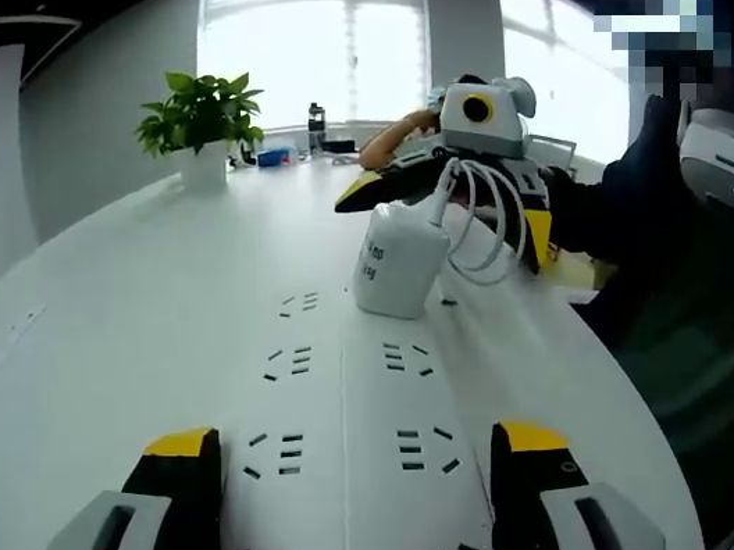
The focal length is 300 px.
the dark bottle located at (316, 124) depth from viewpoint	1.10 meters.
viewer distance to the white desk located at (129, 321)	0.19 meters.
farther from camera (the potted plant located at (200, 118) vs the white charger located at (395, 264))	The potted plant.
